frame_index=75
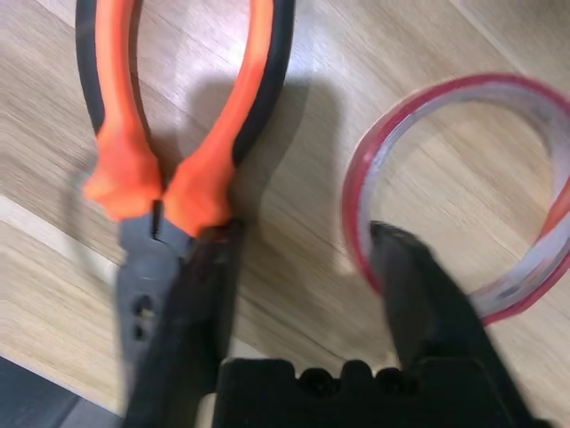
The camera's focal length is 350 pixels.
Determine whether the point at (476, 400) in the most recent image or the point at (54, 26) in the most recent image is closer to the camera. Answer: the point at (476, 400) in the most recent image
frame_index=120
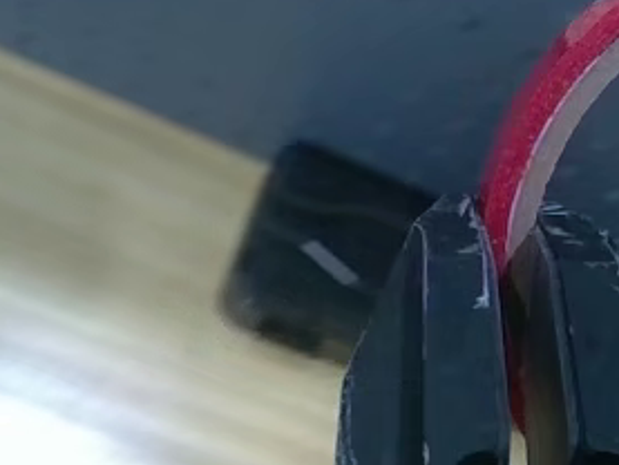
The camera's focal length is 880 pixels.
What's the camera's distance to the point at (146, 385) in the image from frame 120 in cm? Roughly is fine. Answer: around 36 cm
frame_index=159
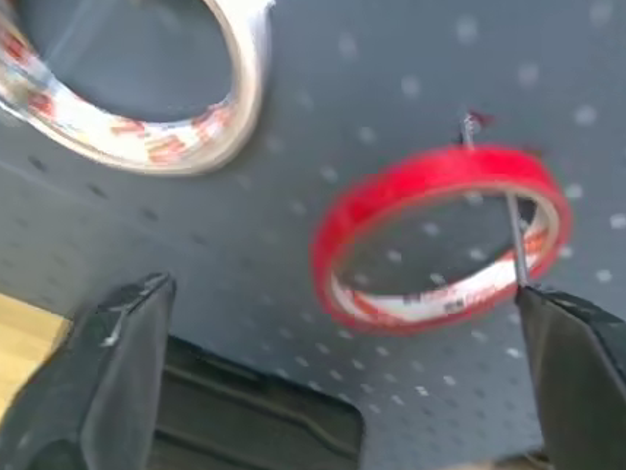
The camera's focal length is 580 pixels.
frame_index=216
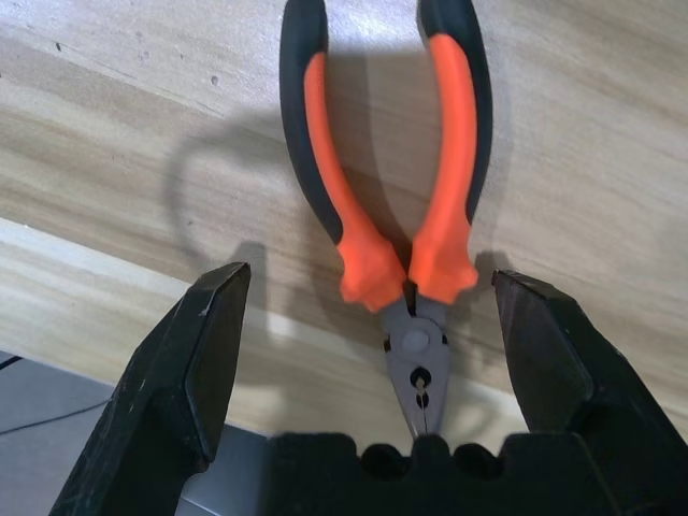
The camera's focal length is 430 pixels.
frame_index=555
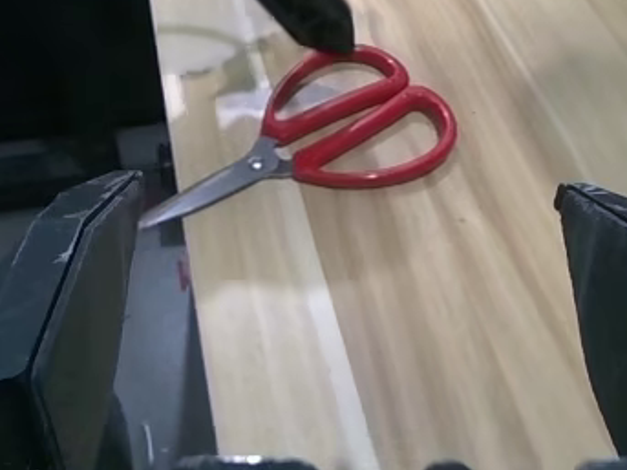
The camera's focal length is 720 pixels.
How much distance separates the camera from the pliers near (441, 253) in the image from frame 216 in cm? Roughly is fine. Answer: around 13 cm
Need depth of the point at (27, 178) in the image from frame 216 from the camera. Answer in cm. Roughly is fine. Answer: around 15 cm
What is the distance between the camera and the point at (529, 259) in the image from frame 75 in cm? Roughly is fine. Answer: around 14 cm
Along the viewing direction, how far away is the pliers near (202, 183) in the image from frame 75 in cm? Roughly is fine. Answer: around 11 cm
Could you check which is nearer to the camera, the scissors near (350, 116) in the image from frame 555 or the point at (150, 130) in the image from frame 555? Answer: the scissors near (350, 116) in the image from frame 555
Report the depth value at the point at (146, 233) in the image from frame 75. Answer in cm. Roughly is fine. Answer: around 11 cm
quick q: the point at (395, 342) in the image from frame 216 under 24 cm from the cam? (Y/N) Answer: Y
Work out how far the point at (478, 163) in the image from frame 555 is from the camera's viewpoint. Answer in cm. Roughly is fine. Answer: around 34 cm
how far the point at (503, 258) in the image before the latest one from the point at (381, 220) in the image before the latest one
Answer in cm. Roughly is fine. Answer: around 4 cm
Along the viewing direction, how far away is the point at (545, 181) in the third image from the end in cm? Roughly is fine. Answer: around 20 cm
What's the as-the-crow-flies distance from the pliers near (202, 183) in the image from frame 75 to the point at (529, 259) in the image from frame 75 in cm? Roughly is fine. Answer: around 13 cm
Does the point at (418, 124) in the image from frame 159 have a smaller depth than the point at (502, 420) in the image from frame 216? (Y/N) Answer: N
